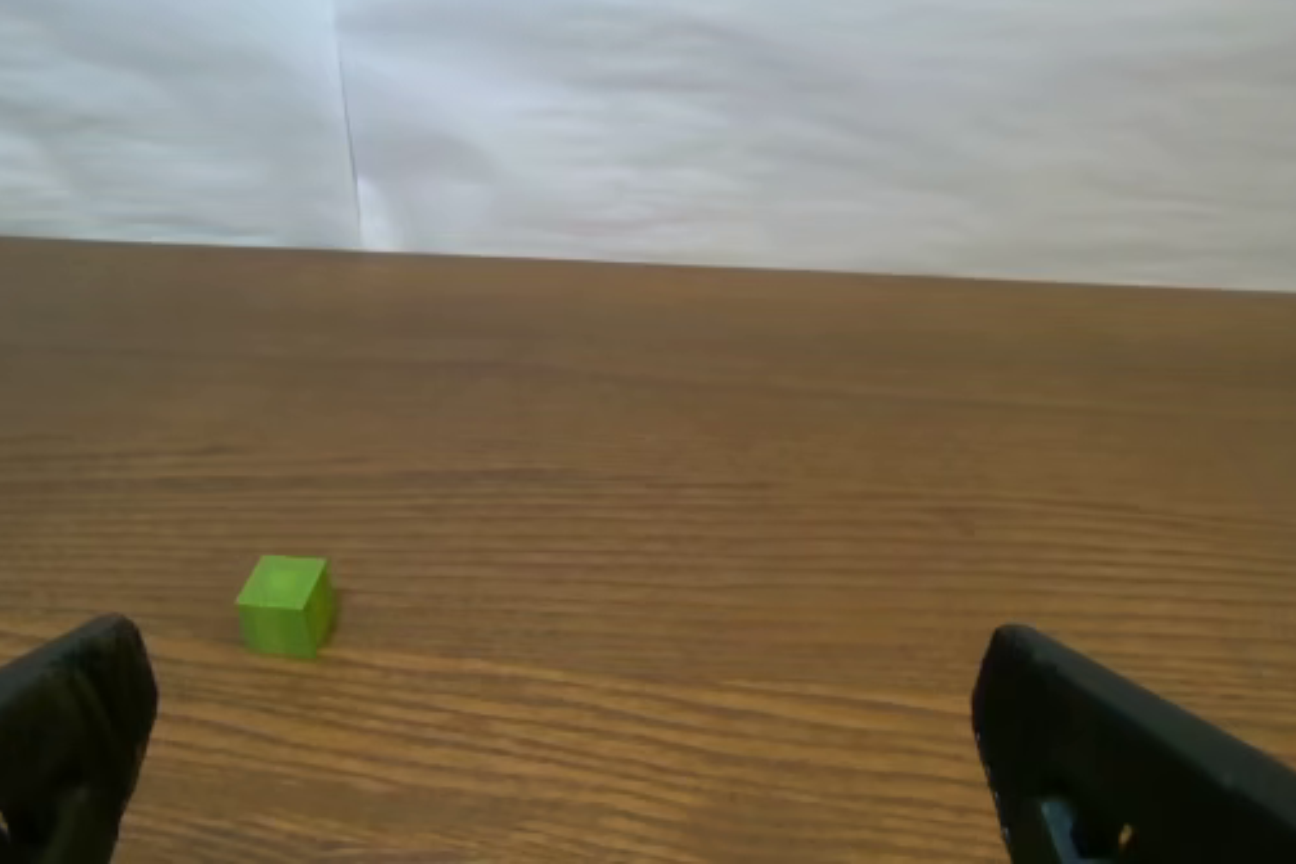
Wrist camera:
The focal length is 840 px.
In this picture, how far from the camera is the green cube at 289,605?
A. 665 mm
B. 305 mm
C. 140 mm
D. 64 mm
B.
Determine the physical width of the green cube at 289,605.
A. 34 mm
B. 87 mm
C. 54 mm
A.
